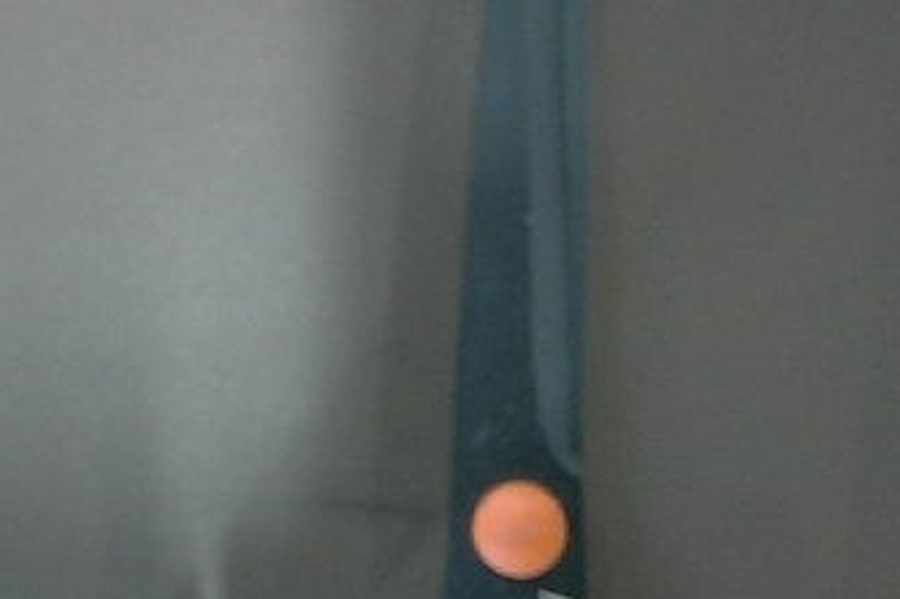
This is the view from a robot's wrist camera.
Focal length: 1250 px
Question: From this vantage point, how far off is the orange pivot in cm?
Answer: ~13.5 cm.

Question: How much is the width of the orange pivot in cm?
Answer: ~1.1 cm.

